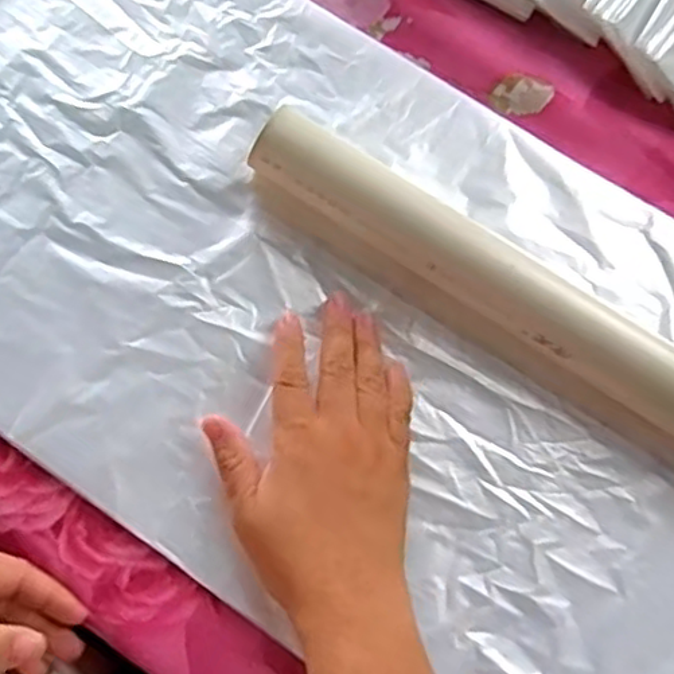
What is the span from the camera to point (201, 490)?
1.287 feet

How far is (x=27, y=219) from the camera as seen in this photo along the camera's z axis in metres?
0.408

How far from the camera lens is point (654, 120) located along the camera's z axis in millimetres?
480

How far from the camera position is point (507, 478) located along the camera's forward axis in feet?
1.379

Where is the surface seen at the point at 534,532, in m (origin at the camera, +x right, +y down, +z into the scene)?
(0.095, 0.095, 0.415)

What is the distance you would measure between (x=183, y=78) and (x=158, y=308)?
0.453 feet

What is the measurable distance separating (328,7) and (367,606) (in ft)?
1.104

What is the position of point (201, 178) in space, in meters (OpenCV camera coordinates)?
(-0.077, -0.089, 0.428)

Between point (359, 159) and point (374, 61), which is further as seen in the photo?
point (374, 61)

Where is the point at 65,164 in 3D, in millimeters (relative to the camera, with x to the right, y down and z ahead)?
(-152, -96, 417)

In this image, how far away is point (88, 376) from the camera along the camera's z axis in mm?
396

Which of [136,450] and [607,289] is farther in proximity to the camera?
[607,289]

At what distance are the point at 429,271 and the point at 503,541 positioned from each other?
0.454 ft

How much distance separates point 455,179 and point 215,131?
0.454ft

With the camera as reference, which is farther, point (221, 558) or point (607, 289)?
point (607, 289)

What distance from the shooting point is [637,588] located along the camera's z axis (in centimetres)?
41.7

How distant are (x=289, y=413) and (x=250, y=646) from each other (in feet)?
0.363

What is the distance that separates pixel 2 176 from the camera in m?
0.410

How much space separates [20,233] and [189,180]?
9.7 centimetres

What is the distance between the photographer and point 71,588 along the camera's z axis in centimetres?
38.0

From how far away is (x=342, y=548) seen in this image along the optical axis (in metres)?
0.354
